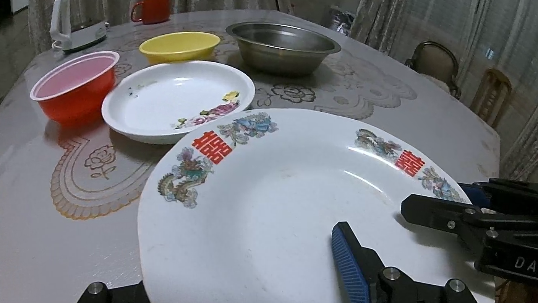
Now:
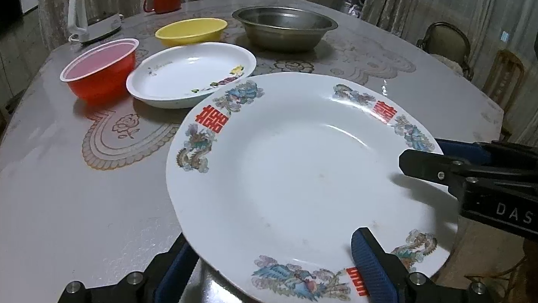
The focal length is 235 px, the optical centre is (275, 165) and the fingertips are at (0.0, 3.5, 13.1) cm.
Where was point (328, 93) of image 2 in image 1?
[349, 139]
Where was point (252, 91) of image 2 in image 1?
[265, 124]
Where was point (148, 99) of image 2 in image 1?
[125, 132]
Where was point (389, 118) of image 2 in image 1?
[416, 169]
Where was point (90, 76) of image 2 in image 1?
[63, 95]
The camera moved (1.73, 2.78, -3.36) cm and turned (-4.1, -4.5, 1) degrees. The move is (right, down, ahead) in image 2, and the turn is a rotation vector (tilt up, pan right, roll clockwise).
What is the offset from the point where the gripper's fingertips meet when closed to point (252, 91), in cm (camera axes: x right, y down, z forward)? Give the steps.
Same point in image 1: (265, 124)
Lens distortion: too large to triangulate
Depth by eye ≈ 18.9 cm
Right of the camera ≈ -1.9 cm
Down from the camera ≈ -6.2 cm
Offset = (right, down, depth) − fingertips = (-1.9, -6.2, 18.9) − (0.0, 3.5, 13.1) = (-1.9, -9.7, 5.8) cm
Between the fingers? no
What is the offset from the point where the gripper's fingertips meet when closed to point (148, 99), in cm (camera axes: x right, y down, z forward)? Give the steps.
Same point in image 1: (125, 132)
Lens distortion: too large to triangulate
Depth by eye ≈ 19.0 cm
Right of the camera ≈ -11.8 cm
Down from the camera ≈ -6.2 cm
Offset = (right, down, depth) − fingertips = (-11.8, -6.2, 19.0) − (0.0, 3.5, 13.1) = (-11.8, -9.7, 5.9) cm
Between the fingers? no
